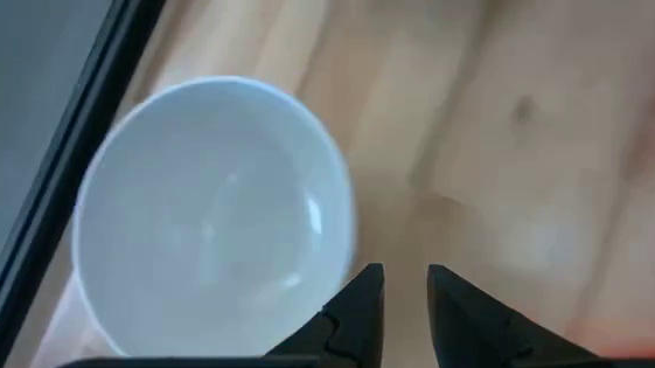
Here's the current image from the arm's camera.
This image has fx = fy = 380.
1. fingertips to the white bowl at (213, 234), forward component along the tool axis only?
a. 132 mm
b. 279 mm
a
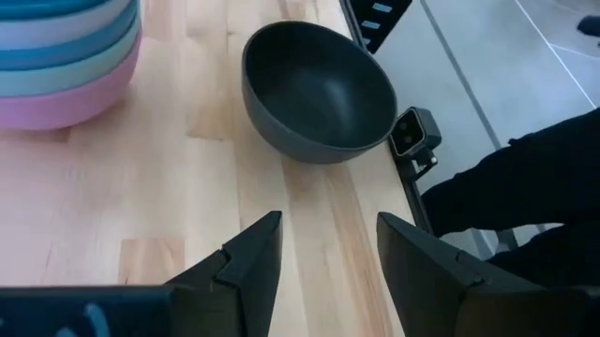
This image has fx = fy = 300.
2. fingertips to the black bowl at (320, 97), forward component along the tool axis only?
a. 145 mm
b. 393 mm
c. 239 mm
c
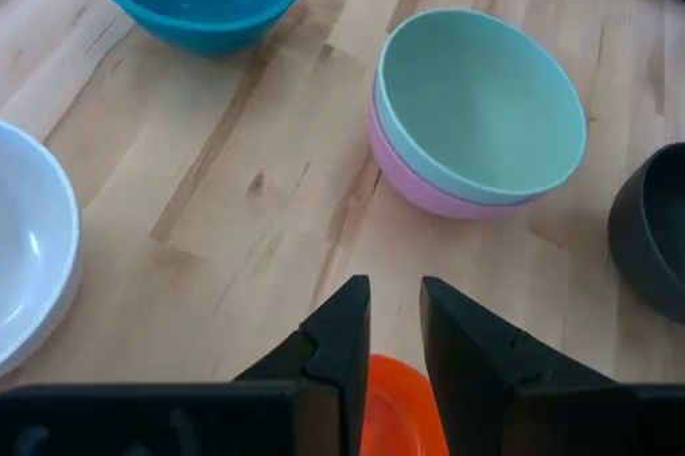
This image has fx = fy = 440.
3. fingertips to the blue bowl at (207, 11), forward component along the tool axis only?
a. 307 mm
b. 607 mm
a
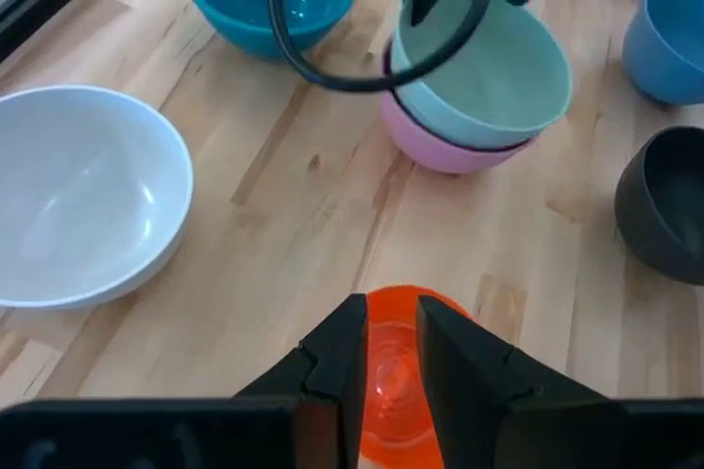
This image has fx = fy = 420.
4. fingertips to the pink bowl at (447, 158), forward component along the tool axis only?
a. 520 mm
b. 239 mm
b
